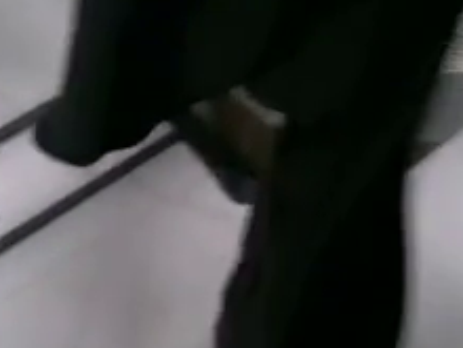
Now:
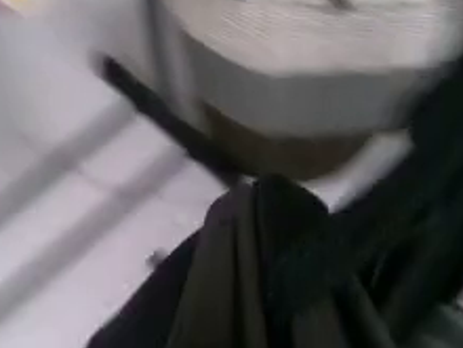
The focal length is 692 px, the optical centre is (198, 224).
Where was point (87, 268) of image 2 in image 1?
[29, 263]
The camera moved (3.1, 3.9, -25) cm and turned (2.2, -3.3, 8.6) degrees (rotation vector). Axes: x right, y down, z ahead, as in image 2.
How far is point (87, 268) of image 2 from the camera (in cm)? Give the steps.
Match in image 1: (29, 263)
Lens distortion: small
With the camera's turn undone = (29, 263) rotated by (-2.2, 3.3, -8.6) degrees = (80, 311)
Disparity in y = 311 - 268 = 43 px
Pixels from centre = 311 - 224 = 87 px
Depth = (focal length · move down - pixels from centre · move ahead) / disparity = (692 · 3.9 - 87 · (-25)) / 43 = (2698.8 - (-2175)) / 43 = 4873.8 / 43 = 113.3 cm
